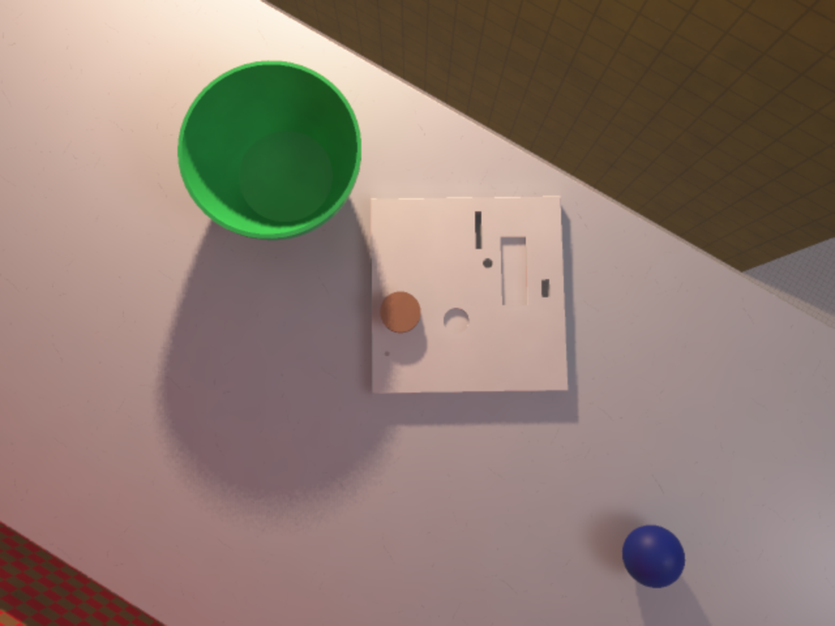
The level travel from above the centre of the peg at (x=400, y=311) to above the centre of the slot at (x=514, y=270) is 12.2 centimetres.
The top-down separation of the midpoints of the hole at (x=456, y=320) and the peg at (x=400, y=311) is 5.6 centimetres.
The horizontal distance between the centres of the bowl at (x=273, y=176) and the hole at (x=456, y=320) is 23.0 centimetres.
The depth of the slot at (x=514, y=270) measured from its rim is 0.4 centimetres.
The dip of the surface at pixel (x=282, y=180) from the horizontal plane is 0°.
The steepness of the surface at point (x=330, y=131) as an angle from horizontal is 63°.
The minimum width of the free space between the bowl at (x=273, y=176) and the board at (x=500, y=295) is 3.0 centimetres.
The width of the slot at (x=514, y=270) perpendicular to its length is 2.6 centimetres.
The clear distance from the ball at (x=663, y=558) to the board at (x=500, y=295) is 14.4 centimetres.
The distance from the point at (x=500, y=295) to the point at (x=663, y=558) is 28.7 centimetres.
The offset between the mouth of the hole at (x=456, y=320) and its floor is 0.4 centimetres.
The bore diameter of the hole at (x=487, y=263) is 1.0 centimetres.
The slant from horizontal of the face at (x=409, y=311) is 0°.
